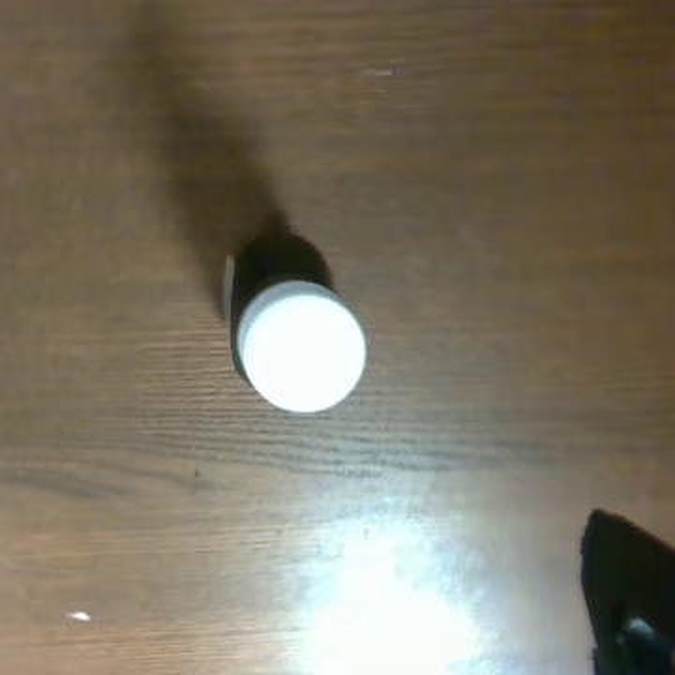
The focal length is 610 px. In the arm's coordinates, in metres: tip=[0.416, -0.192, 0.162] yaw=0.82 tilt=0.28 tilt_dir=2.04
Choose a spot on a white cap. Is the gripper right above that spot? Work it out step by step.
White cap: pixel (302, 347)
Spot straight below the gripper: (212, 350)
Offset right in the picture: about 0.018 m
Offset up in the picture: about 0.023 m
Picture right, in the arm's axes = (cos(yaw), sin(yaw)) = (cos(0.82), sin(0.82)) = (0.682, 0.731)
Picture up, in the arm's axes = (-sin(yaw), cos(yaw)) = (-0.731, 0.682)
Move = offset right * picture right + offset up * picture up = 0.018 * (0.682, 0.731) + 0.023 * (-0.731, 0.682) = (-0.005, 0.029) m
Target = tip + move = (0.416, -0.192) + (-0.005, 0.029) = (0.411, -0.163) m
Length of the move = sqrt((-0.005)^2 + 0.029^2) = 0.029 m
Lined up (within 0.02 m)? 0.029 >= 0.02, so no
